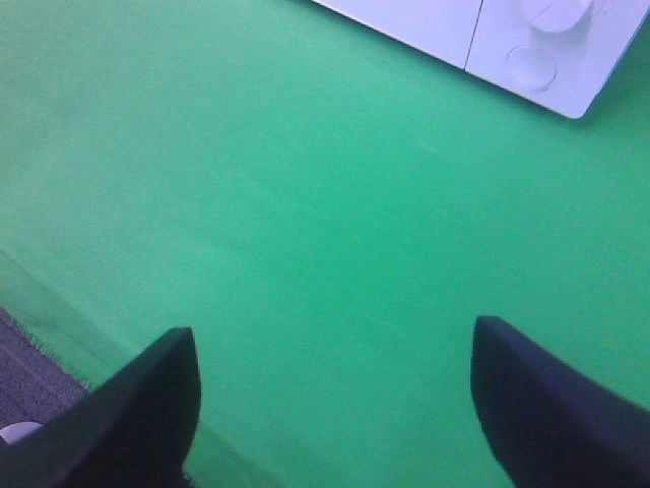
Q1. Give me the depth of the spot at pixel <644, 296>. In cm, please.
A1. 34.2 centimeters

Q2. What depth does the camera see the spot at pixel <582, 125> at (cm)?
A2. 40.6 centimeters

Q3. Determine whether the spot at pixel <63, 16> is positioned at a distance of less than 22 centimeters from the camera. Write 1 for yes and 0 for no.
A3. 0

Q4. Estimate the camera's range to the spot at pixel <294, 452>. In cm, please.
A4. 30.8 centimeters

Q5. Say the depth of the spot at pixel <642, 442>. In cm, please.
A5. 7.5 centimeters

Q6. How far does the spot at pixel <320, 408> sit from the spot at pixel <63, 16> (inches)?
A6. 17.3 inches

